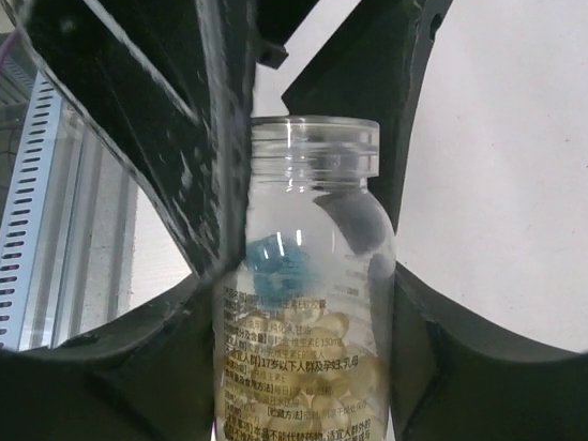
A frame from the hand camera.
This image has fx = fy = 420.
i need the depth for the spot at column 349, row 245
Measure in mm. approx. 95 mm
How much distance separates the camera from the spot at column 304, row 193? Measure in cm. approx. 9.6 cm
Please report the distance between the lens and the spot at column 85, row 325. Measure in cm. approx. 34.2 cm
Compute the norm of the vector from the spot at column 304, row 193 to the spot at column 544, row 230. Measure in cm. approx. 31.8 cm
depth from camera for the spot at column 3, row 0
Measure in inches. approx. 26.1 in
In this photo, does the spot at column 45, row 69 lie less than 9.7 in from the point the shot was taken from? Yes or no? yes
